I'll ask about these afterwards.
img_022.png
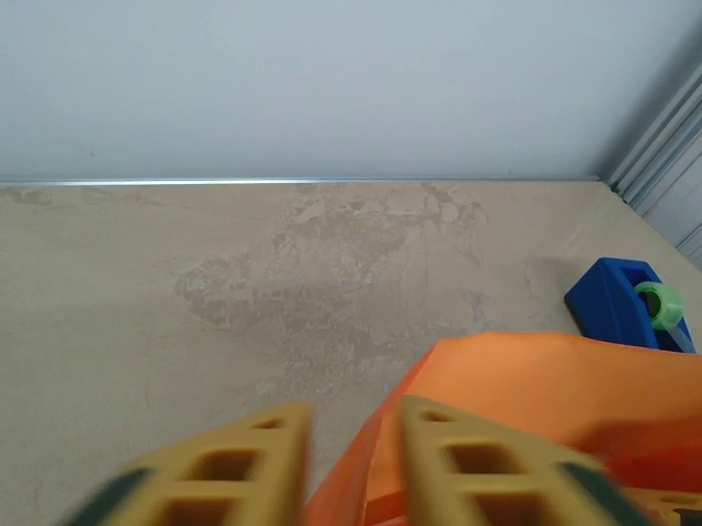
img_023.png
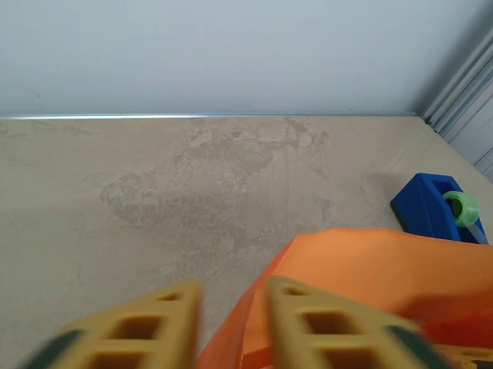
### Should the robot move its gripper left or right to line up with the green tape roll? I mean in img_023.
right

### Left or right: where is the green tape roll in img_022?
right

